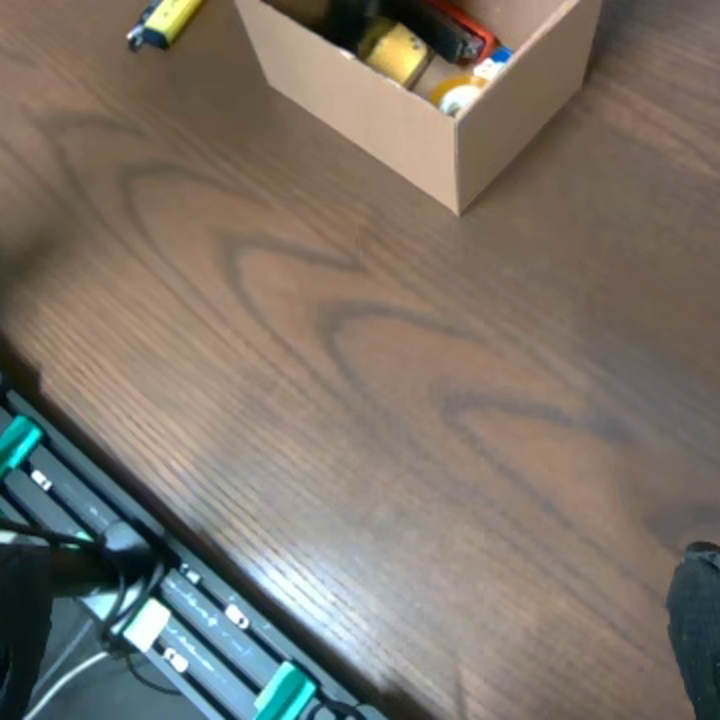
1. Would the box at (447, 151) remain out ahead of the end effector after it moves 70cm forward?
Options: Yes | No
No
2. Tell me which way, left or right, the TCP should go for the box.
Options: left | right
right
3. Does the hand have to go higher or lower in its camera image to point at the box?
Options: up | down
up
